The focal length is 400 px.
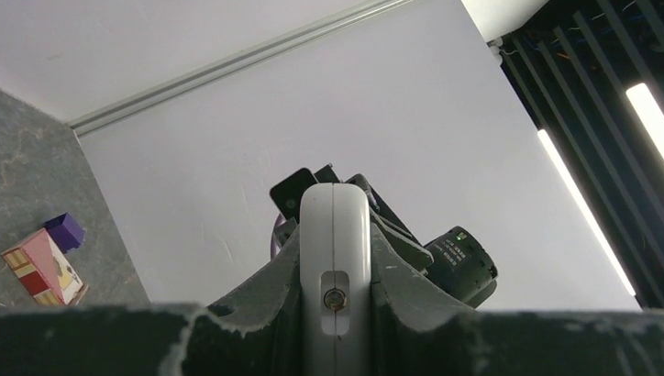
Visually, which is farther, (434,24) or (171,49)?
(434,24)

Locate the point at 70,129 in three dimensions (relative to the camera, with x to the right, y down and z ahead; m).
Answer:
(-0.507, -0.113, 0.775)

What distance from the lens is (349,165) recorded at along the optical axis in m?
0.875

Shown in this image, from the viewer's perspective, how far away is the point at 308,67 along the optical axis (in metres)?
0.900

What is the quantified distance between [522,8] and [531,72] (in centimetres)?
53.9

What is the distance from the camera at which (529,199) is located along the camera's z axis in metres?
0.901

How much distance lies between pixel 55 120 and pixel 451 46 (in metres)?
0.850

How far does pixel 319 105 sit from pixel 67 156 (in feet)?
1.621

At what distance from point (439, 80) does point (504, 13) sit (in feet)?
3.901

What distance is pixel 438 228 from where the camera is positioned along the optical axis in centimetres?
87.1

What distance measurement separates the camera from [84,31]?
23.94 inches

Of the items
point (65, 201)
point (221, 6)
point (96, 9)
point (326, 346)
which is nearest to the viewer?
point (326, 346)

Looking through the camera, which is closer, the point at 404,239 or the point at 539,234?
the point at 404,239

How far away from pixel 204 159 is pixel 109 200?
20.0cm

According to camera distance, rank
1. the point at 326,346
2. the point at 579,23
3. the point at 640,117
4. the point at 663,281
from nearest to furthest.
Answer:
the point at 326,346, the point at 640,117, the point at 579,23, the point at 663,281

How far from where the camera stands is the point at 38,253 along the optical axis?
466 millimetres

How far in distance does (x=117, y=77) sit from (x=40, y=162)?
22.3 cm

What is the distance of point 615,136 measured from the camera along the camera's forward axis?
6.452 ft

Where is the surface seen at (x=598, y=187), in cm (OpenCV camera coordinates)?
(153.1, -0.3, 221.5)

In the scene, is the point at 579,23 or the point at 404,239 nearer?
the point at 404,239

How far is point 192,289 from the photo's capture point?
2.636 feet

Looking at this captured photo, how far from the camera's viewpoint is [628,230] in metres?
2.188

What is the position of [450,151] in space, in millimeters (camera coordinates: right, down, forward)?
(273, -83, 900)
